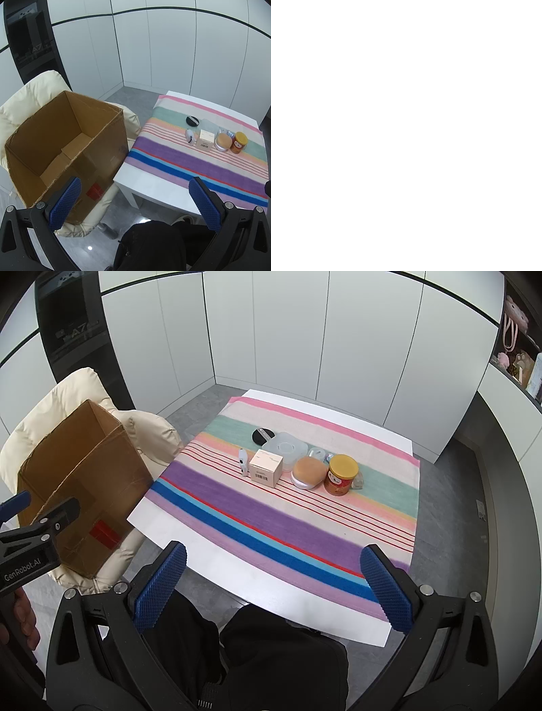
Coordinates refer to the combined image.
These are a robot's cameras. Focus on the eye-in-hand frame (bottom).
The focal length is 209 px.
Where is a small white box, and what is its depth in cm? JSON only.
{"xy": [266, 468], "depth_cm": 37.6}
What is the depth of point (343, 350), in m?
0.935
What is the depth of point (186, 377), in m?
1.321
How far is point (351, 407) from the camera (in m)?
1.182
